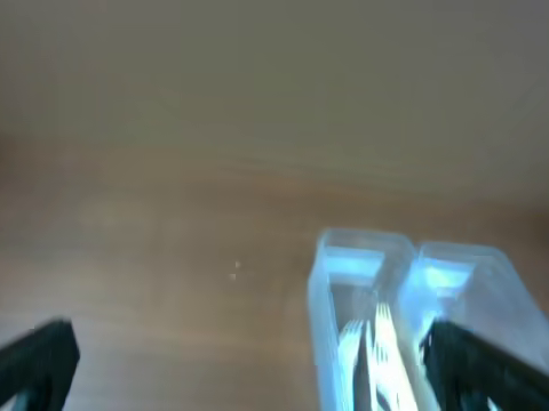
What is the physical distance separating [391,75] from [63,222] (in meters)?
0.560

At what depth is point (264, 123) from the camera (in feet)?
2.158

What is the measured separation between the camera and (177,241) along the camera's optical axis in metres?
0.559

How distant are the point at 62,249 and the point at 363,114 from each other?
0.523 metres

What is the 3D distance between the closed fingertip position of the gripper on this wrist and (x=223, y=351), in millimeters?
388

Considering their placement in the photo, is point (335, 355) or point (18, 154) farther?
point (18, 154)

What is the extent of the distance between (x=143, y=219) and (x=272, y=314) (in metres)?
0.253

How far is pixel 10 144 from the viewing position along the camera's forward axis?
0.653 meters

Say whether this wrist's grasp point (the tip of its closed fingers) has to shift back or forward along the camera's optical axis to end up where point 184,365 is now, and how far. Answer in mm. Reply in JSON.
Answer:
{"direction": "forward", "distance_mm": 335}

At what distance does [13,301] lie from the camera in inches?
17.60

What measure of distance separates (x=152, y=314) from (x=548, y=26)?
681mm

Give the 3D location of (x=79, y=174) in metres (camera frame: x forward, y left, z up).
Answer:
(0.627, 0.340, 0.055)

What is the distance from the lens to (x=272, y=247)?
1.911 ft

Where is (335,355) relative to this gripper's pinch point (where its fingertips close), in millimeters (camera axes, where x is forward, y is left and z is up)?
(375, -83, -155)

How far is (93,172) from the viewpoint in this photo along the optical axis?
0.635m

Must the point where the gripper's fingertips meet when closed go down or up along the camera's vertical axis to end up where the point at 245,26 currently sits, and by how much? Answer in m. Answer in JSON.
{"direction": "up", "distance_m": 0.294}

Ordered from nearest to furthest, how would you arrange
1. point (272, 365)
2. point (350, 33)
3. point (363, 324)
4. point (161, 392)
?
point (161, 392) < point (272, 365) < point (363, 324) < point (350, 33)

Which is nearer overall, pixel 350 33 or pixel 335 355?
pixel 335 355

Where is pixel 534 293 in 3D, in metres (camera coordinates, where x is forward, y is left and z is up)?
(0.603, -0.410, -0.140)

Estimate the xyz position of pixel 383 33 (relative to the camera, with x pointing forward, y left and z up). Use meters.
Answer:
(0.550, -0.159, 0.252)

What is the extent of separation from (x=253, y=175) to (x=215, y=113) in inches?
5.28

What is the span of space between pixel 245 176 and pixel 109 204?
244mm

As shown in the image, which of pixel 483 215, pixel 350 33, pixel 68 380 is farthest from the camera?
pixel 483 215

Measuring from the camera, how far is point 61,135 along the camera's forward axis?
66.7cm

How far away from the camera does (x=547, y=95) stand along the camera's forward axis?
0.626m

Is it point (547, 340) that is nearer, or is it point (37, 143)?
point (547, 340)

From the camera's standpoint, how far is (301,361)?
459mm
